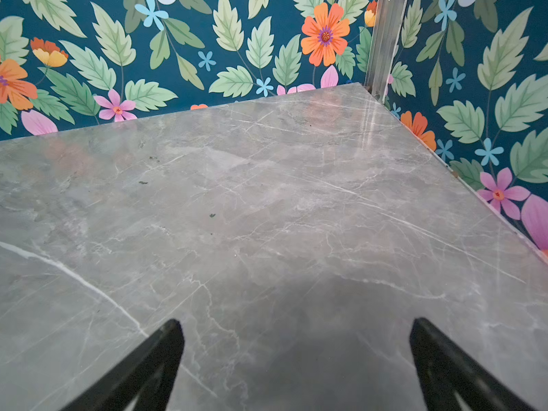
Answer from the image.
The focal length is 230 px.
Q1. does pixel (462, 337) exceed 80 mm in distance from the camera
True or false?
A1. true

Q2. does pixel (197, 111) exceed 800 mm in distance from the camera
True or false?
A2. false

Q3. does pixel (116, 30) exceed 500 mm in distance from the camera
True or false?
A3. false

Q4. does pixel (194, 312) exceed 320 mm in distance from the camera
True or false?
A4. false

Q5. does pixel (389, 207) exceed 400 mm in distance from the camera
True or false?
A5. false

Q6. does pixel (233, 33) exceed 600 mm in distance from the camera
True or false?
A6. false

